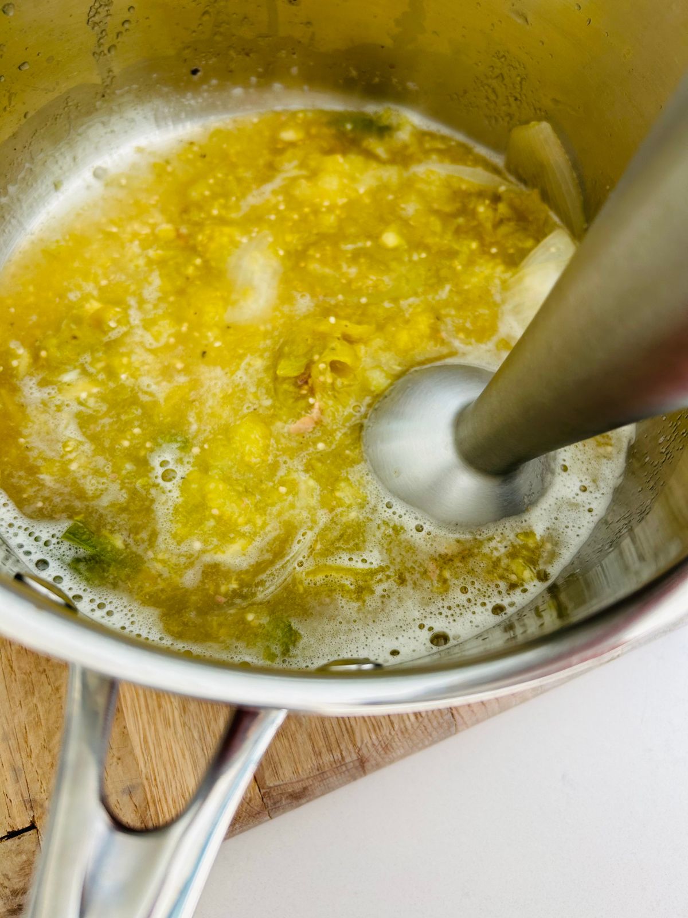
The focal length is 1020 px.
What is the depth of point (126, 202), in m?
0.327
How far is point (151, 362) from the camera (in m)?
0.299
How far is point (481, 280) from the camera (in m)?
0.314
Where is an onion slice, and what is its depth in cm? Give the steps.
Pixel: (547, 172)
Opposite edges: (519, 127), (582, 232)
Apparent size = sqrt((582 - 519)^2 + (232 - 127)^2) = 122 px
Actual size: about 4.0 cm
Depth = focal length * actual size / apparent size = 1020 * 4.0 / 122 = 33.4 cm
